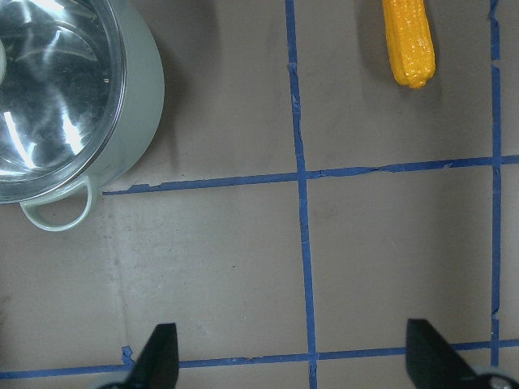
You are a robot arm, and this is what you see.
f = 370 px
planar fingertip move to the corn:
5.7 in to the right and 8.2 in up
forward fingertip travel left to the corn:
10.2 in
